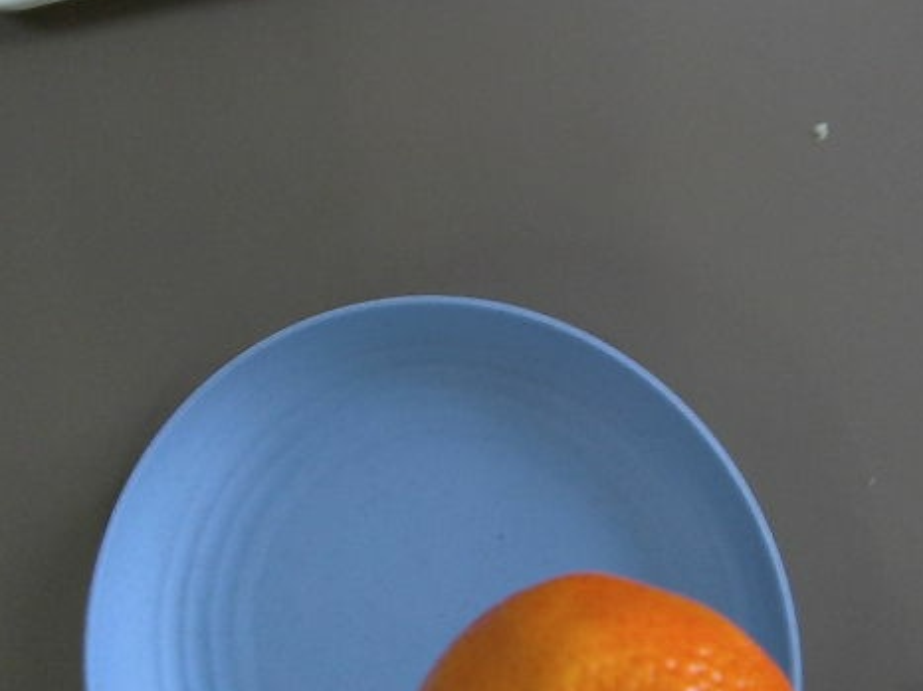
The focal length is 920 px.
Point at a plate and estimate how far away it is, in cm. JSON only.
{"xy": [401, 462], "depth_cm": 31.3}
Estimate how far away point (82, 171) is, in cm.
34.6
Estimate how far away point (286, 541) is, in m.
0.31
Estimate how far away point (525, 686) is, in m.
0.13
